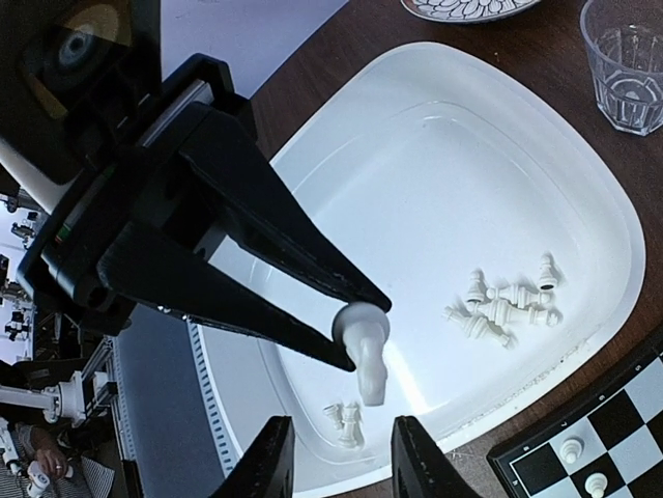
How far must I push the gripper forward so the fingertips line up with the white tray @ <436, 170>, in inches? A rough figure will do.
approximately 10 inches

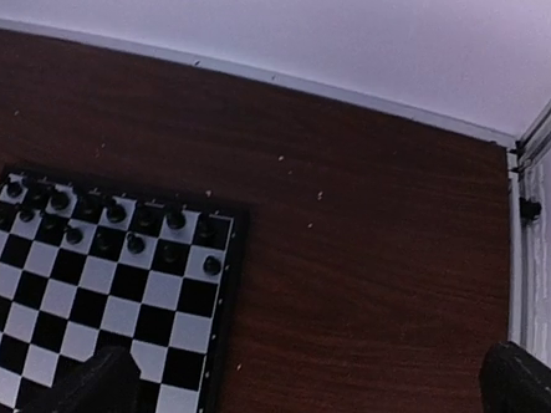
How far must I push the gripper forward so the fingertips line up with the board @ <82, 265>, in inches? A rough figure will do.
approximately 8 inches

